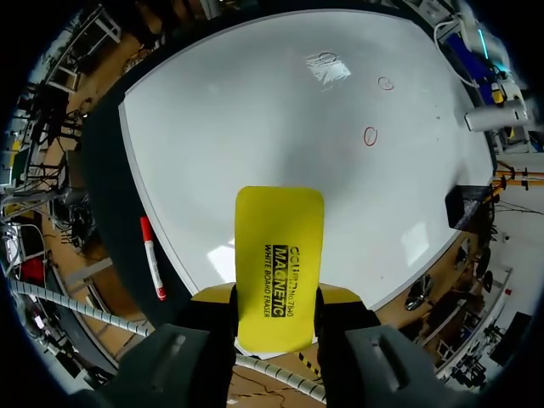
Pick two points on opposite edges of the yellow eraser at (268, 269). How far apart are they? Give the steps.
True size: about 4.3 cm
Edges: (235, 269), (319, 269)
Size in the image = 319 - 235 = 84 px
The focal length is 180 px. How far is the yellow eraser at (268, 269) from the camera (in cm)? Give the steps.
Distance = focal length * true size / size in the image = 180 * 4.3 / 84 = 9.2 cm
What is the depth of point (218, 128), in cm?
21.8
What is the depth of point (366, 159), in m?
0.23
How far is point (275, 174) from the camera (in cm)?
22.5
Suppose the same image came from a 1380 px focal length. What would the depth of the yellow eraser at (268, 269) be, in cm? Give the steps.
Distance = focal length * true size / size in the image = 1380 * 4.3 / 84 = 70.6 cm
